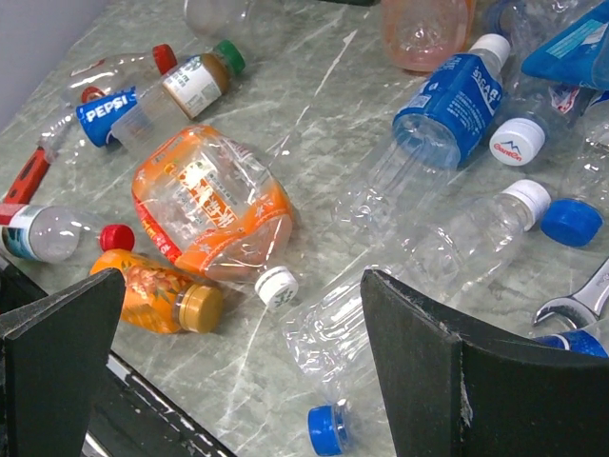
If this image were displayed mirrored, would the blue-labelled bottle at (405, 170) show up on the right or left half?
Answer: left
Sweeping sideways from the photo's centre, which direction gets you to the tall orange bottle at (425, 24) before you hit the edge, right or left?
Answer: right
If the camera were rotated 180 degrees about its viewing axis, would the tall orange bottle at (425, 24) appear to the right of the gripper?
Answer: no
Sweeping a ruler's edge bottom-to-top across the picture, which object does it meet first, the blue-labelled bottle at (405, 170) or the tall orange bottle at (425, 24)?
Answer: the blue-labelled bottle
